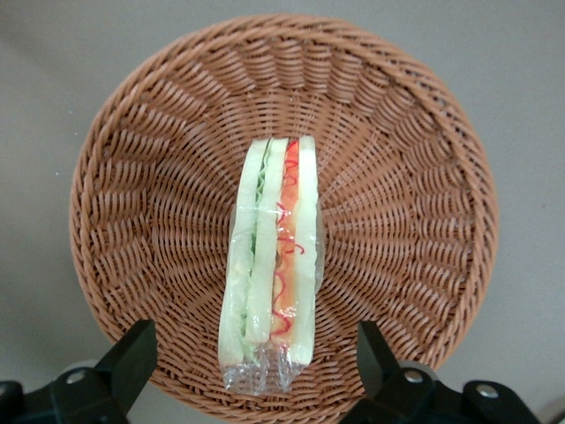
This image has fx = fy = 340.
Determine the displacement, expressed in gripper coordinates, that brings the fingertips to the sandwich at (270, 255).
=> Right: 0.4 cm; up: 2.6 cm; forward: 3.3 cm
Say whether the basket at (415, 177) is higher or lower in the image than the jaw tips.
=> Higher
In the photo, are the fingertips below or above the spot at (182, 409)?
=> Above
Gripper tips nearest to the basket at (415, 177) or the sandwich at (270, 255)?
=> The sandwich
